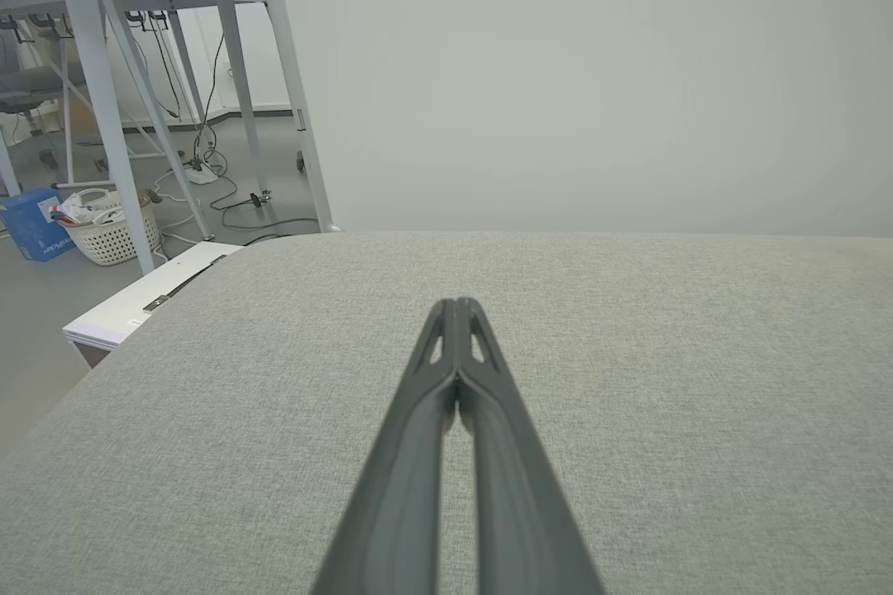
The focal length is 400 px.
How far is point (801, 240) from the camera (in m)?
0.43
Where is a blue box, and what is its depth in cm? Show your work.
Position in the image: (38, 234)
Edges: (24, 193), (46, 260)
Span in the image = sqrt((46 - 24)^2 + (260 - 193)^2) = 71 px
Real span ≈ 23.1 cm
Depth = focal length * real span / span in the image = 400 * 23.1 / 71 = 130.1 cm
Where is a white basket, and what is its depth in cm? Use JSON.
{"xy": [104, 240], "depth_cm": 121.9}
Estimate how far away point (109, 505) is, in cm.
22.4
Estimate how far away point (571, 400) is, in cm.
25.6
